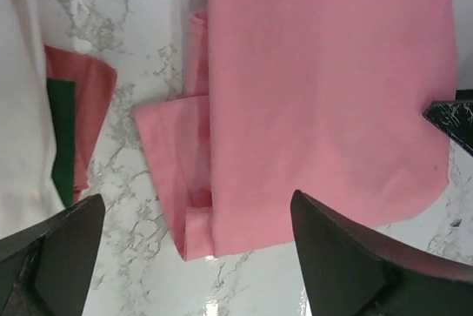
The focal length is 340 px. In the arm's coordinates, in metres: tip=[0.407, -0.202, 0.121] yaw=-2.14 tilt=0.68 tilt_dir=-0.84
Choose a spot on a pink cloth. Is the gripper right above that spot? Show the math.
Pink cloth: pixel (329, 46)
Spot straight below the gripper: (167, 154)
Gap right in the image: about 0.104 m
Gap up in the image: about 0.074 m
Image right, in the arm's axes = (cos(yaw), sin(yaw)) = (cos(-2.14), sin(-2.14)) = (-0.539, -0.842)
Image up, in the arm's axes = (-sin(yaw), cos(yaw)) = (0.842, -0.539)
Move = gap right * image right + gap up * image up = 0.104 * (-0.539, -0.842) + 0.074 * (0.842, -0.539) = (0.006, -0.127) m
Goal = tip + move = (0.407, -0.202) + (0.006, -0.127) = (0.413, -0.329) m
Distance to move = sqrt(0.006^2 + (-0.127)^2) = 0.127 m
Lined up (within 0.02 m)? 0.127 >= 0.02, so no
